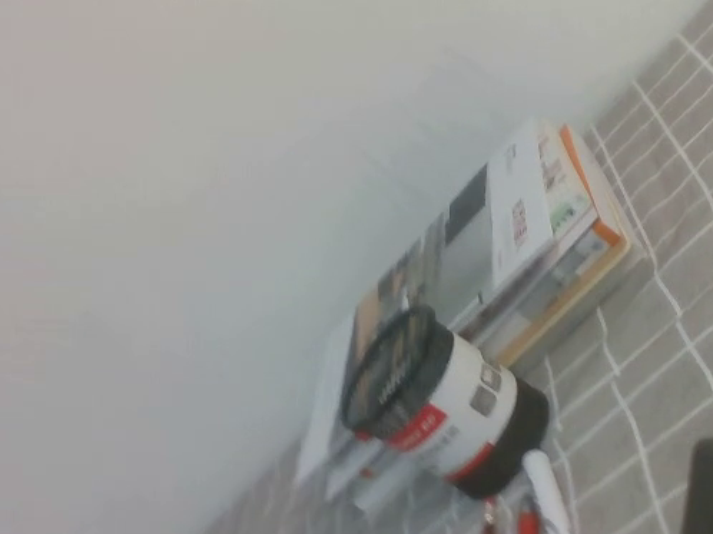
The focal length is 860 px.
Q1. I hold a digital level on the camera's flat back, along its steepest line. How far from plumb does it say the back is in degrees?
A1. 13 degrees

